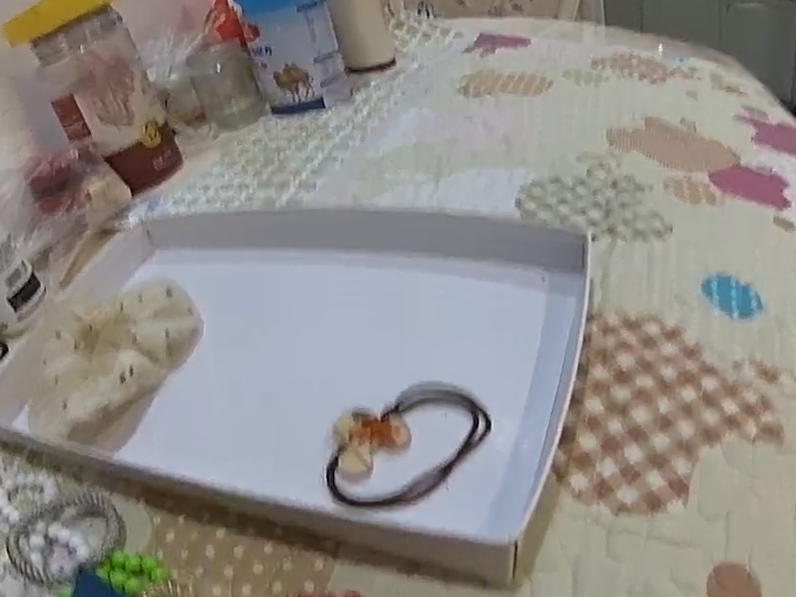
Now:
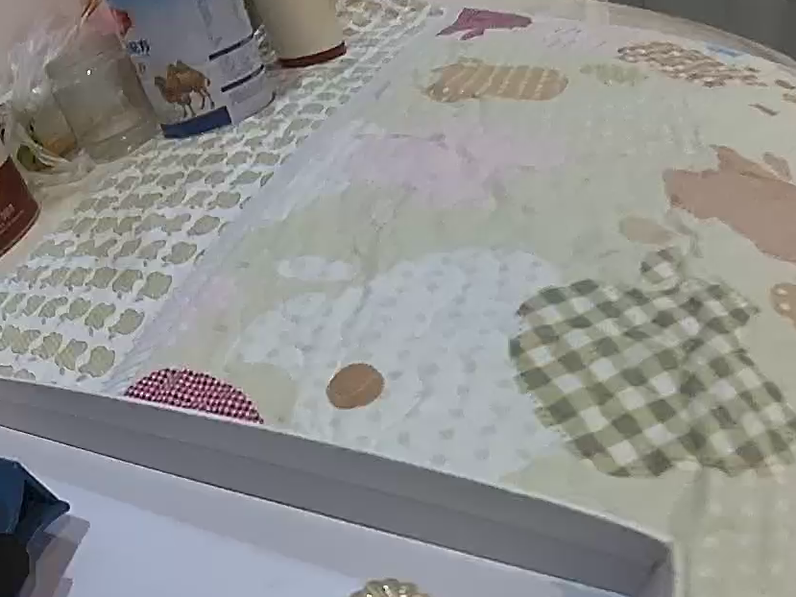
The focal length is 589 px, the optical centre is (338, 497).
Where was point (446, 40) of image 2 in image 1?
[469, 56]
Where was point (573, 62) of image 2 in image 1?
[558, 70]
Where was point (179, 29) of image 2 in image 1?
[293, 41]
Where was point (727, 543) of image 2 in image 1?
[628, 263]
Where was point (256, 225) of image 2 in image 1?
[364, 159]
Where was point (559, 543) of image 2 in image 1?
[541, 246]
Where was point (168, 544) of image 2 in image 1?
[350, 272]
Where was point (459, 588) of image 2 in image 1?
[499, 274]
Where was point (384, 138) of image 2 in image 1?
[435, 117]
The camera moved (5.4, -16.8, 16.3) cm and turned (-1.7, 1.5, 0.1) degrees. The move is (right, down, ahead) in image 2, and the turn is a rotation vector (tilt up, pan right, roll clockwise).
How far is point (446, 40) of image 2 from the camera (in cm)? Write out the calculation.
Match in image 1: (469, 56)
Lens distortion: too large to triangulate
Depth ≈ 42.9 cm
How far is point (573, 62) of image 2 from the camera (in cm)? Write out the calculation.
Match in image 1: (558, 70)
Lens distortion: too large to triangulate
Depth ≈ 36.1 cm
